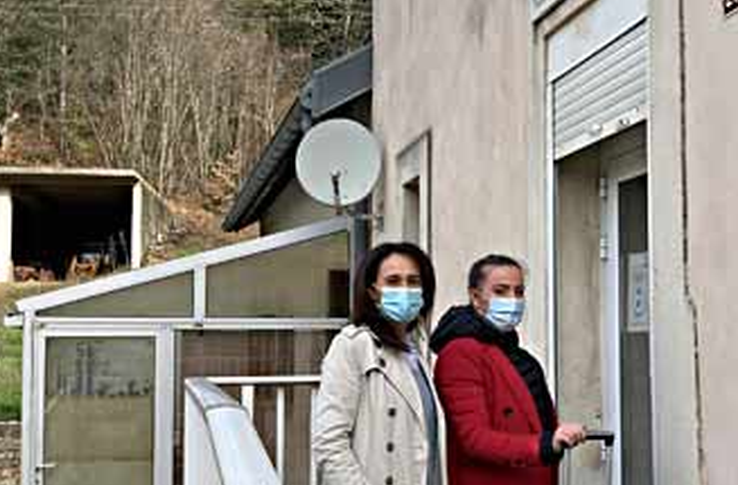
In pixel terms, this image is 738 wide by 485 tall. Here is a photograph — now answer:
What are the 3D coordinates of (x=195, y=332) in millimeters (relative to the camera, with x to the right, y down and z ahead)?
(-1414, 742, 9281)

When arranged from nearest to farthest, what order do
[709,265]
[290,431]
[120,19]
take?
[709,265] < [290,431] < [120,19]

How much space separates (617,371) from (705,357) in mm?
1120

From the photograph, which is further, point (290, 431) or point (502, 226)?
point (290, 431)

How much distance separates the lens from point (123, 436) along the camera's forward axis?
9.18 metres

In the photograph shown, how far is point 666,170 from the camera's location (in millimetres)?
3429

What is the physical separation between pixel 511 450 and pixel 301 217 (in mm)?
10431

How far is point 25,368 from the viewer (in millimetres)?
8999

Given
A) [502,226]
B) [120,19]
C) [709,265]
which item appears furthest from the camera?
[120,19]

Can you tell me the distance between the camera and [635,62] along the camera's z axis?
12.4 feet

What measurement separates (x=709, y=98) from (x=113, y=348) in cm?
687

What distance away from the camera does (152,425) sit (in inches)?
362

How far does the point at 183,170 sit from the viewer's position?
43290 mm

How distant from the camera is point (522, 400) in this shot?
11.1 feet

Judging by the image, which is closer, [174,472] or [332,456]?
[332,456]

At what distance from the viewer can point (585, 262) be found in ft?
14.6

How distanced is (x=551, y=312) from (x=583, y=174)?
0.58 metres

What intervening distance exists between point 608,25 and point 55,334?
627cm

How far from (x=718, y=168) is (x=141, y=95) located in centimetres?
4221

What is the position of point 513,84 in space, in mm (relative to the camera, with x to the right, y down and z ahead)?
(675, -738, 5130)

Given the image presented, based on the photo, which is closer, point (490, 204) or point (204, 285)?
point (490, 204)

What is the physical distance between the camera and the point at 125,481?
9164 mm

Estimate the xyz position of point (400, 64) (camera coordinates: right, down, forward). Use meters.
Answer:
(0.24, -1.33, 8.28)
